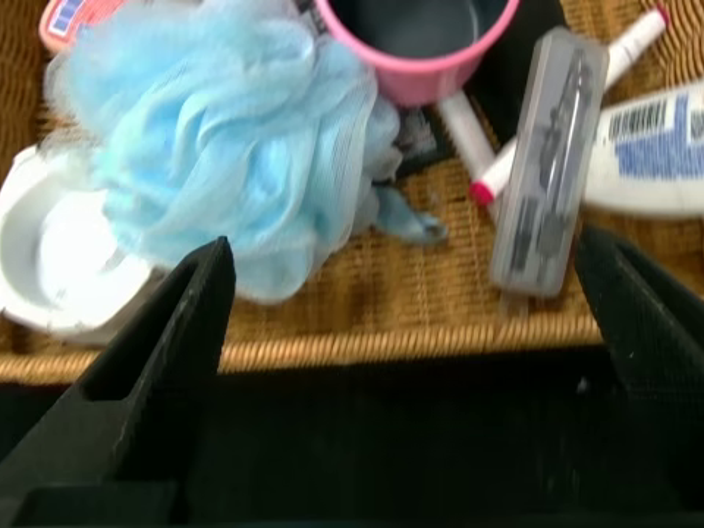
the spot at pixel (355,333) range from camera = 25.3 cm
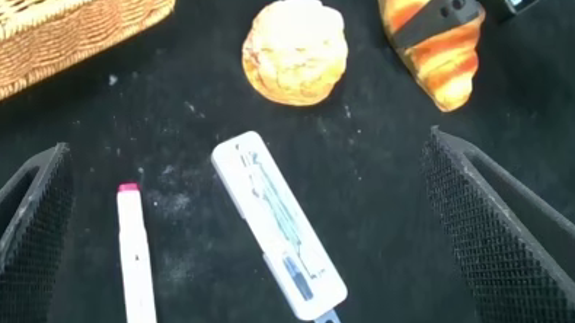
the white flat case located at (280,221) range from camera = 30.8 cm
